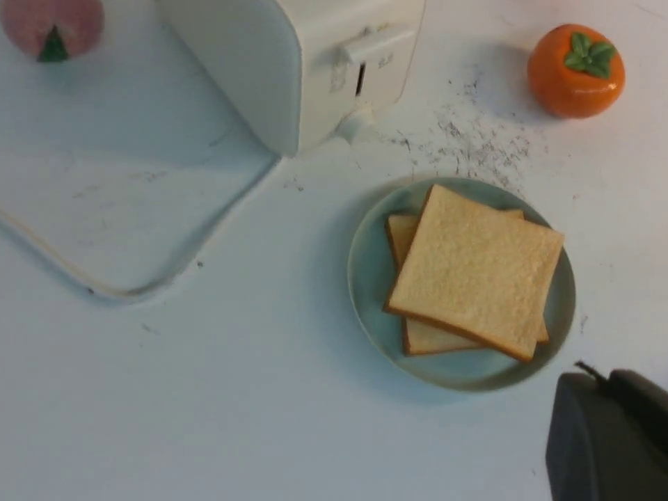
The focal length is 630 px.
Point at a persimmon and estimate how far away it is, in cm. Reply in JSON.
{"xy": [574, 68], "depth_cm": 54.3}
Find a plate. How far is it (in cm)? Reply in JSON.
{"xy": [478, 369], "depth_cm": 48.4}
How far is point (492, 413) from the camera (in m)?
0.475
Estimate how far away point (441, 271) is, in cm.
47.4
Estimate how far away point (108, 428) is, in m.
0.426
